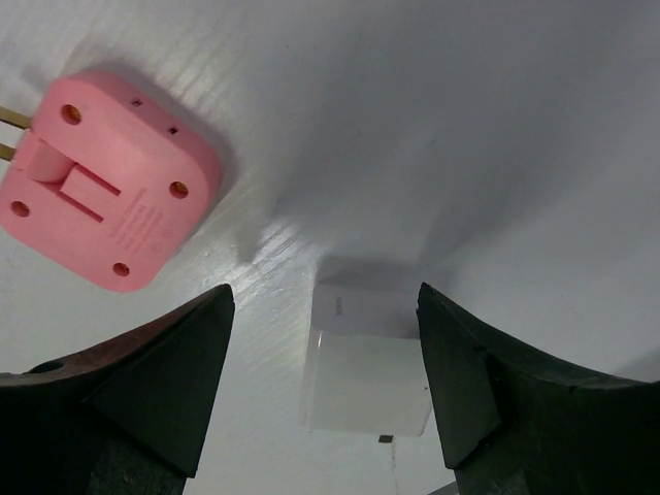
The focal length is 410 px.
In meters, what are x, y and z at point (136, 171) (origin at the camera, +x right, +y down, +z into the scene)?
(-0.062, -0.023, 0.123)

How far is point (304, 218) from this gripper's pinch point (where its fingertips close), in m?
0.029

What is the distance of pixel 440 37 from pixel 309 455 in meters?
0.210

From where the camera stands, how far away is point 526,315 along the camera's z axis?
17.4 cm

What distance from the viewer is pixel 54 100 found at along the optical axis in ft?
0.370

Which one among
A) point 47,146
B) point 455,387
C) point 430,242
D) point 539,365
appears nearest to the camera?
point 539,365

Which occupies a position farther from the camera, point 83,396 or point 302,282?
point 302,282

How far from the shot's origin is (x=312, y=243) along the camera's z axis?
155mm

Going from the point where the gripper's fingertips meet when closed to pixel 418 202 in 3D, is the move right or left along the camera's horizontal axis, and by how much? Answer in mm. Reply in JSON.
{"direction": "right", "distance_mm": 34}

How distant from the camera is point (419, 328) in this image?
0.145 metres

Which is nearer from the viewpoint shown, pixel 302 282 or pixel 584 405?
pixel 584 405

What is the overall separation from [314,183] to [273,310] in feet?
0.197

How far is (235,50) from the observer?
4.80 inches

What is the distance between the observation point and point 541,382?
63 mm

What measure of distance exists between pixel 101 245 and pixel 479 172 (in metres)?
0.132

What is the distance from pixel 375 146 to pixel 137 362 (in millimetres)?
96

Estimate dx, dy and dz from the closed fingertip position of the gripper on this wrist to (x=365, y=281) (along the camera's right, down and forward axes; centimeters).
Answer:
(1.6, -0.4, 1.5)

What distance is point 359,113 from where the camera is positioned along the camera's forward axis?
13.2 centimetres

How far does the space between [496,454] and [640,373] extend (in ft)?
0.554

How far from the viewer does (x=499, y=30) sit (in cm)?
12.0

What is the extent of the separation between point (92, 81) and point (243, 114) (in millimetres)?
43

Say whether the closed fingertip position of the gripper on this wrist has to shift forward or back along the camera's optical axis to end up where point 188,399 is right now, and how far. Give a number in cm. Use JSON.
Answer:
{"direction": "back", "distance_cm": 4.3}

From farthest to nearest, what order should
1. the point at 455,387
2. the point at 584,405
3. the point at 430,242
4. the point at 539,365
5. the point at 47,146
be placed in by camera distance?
the point at 430,242, the point at 47,146, the point at 455,387, the point at 539,365, the point at 584,405

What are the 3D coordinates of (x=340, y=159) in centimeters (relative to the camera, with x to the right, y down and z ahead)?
(0.1, -3.0, 13.9)

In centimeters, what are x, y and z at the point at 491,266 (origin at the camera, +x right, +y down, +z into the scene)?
(6.1, 0.8, 16.1)

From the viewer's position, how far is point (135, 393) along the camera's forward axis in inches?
3.15
